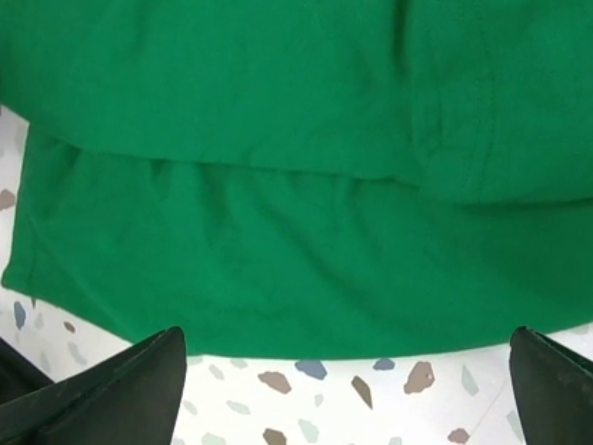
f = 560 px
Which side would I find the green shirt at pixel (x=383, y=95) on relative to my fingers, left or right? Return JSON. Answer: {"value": "right"}
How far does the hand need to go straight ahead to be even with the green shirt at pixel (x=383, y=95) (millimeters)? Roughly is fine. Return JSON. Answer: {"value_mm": 125}
